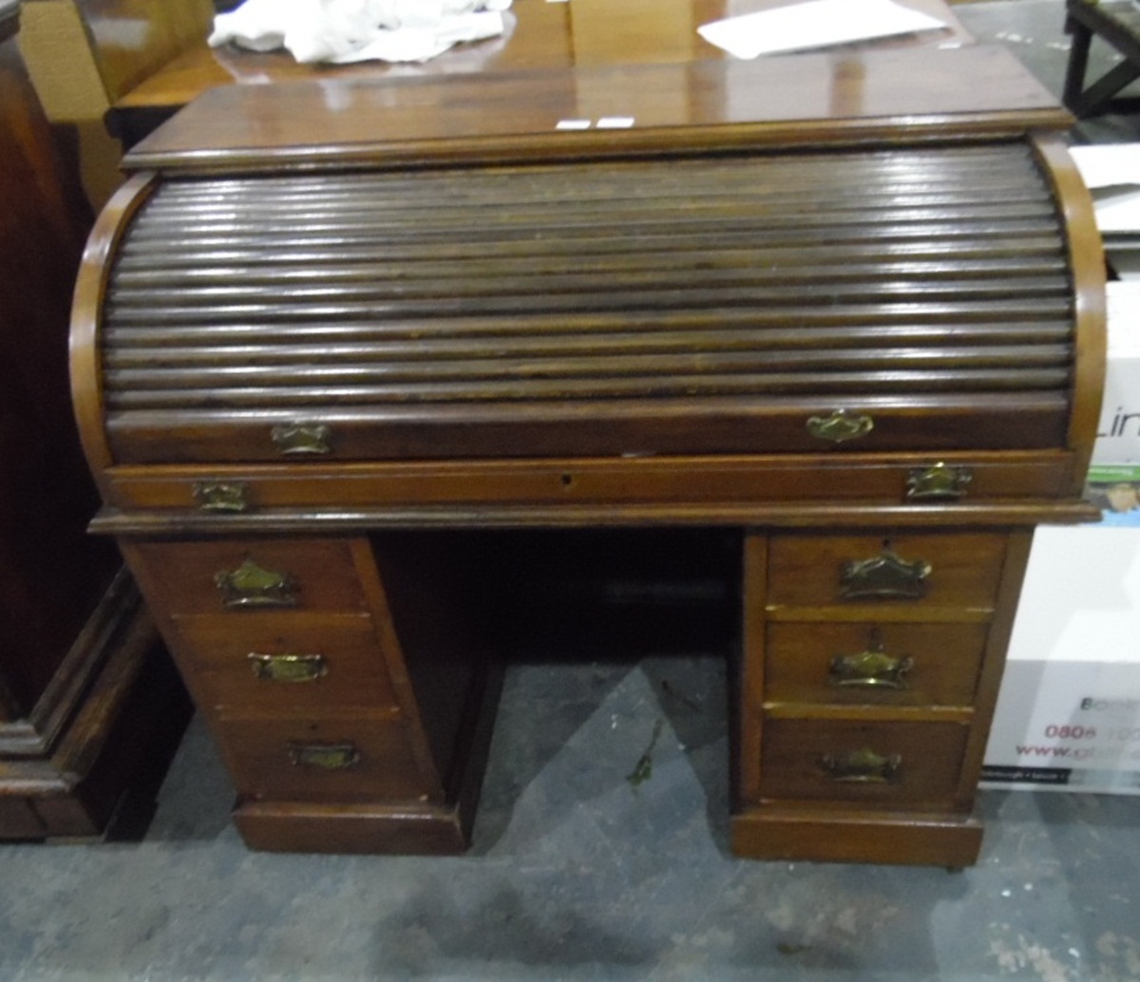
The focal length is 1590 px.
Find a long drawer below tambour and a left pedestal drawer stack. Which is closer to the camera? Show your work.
Long drawer below tambour: pixel (598, 478), depth ~ 189.4 cm
Left pedestal drawer stack: pixel (309, 690), depth ~ 221.6 cm
Depths: 189.4 < 221.6
Closer: long drawer below tambour
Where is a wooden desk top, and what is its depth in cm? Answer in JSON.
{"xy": [604, 113], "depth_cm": 204.3}
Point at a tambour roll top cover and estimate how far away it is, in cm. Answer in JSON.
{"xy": [608, 317], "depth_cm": 185.7}
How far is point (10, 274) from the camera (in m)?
2.255
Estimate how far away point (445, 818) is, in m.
2.373
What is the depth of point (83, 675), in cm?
243.5
